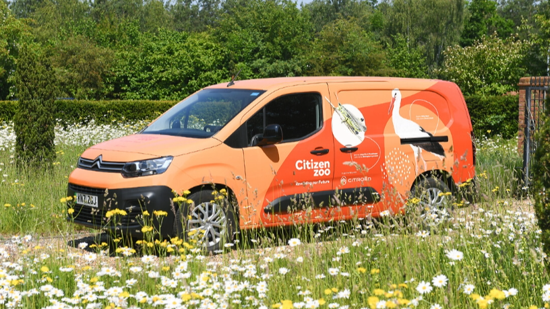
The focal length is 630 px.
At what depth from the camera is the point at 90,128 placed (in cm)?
1541

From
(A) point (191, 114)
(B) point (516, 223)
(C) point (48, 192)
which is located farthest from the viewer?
(C) point (48, 192)

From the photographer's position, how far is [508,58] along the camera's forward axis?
35031mm

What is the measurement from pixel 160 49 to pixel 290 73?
8.15 metres

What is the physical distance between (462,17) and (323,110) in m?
54.0

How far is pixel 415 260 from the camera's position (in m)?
4.39

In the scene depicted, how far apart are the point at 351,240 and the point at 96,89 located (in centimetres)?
3346

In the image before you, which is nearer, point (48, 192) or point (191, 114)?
point (191, 114)

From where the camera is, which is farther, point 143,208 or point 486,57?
point 486,57

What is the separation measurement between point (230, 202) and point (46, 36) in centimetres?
5896

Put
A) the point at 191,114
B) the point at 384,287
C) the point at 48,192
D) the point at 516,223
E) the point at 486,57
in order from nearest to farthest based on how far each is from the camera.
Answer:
the point at 384,287 < the point at 516,223 < the point at 191,114 < the point at 48,192 < the point at 486,57

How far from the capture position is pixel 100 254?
482cm

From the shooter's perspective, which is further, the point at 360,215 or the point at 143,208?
the point at 360,215

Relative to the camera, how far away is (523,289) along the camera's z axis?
4.14 m

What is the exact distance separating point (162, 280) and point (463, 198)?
2.96 metres

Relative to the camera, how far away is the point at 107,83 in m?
38.0

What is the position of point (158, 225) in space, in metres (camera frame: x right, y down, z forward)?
(-1.12, 0.68, 6.09)

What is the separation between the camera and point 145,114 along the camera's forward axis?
79.6 feet

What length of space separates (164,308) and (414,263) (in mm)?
1656

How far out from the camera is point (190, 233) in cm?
461

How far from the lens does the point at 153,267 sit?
4332 millimetres

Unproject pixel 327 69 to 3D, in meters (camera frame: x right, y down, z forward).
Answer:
(3.18, -5.18, 38.69)

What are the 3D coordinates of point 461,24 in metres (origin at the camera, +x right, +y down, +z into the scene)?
(16.85, -11.76, 57.38)
